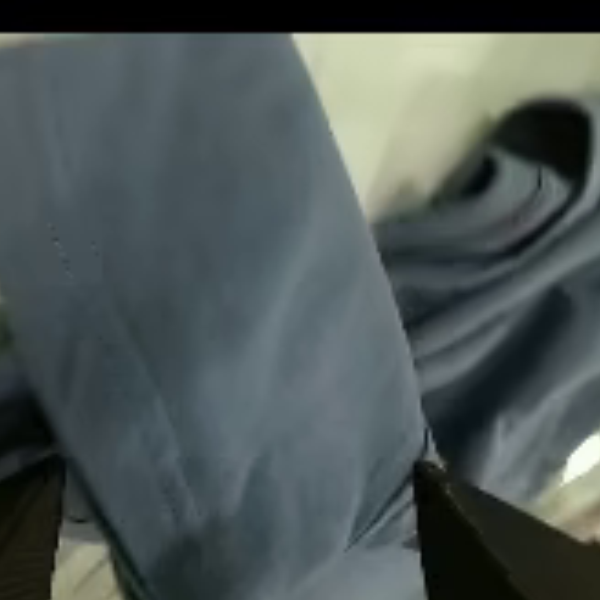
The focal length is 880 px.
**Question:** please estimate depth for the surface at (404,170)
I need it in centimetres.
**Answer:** Roughly 28.7 centimetres.

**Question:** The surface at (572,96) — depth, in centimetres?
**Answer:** It's 33.2 centimetres away.

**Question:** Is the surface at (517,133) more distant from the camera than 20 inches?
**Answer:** no

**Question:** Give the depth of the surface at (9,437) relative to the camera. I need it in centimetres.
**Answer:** Close to 21.2 centimetres.

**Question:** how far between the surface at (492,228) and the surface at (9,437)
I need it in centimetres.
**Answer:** approx 17.5 centimetres

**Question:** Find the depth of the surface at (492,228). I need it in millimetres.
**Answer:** It's about 305 millimetres away.

